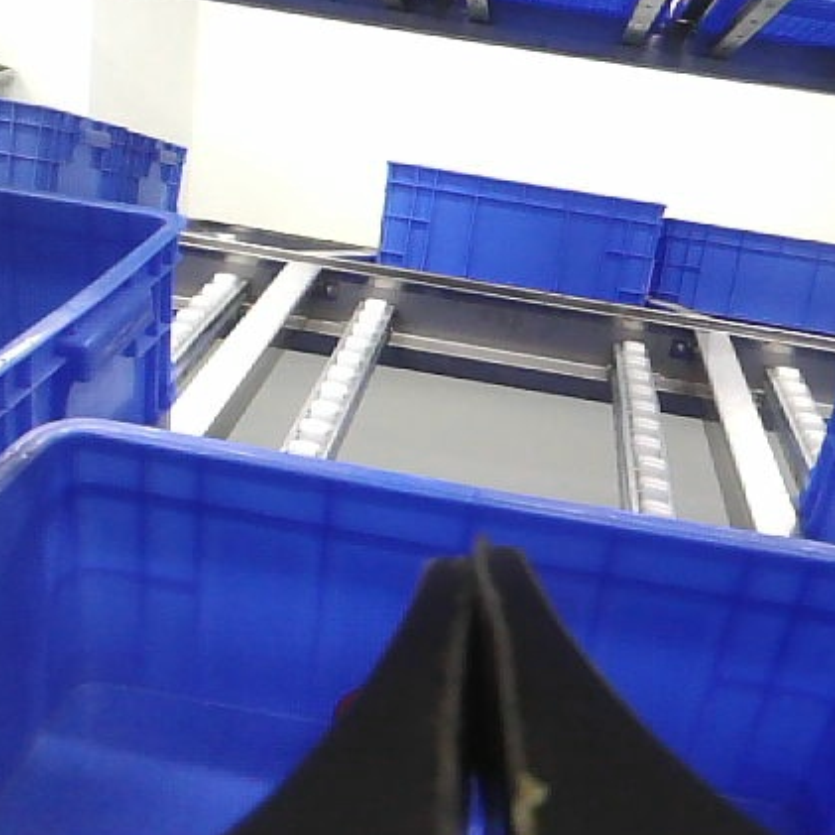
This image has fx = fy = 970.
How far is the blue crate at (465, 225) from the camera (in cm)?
152.4
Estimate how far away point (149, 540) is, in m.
0.499
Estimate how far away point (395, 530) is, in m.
0.480
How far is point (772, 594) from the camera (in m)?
0.476
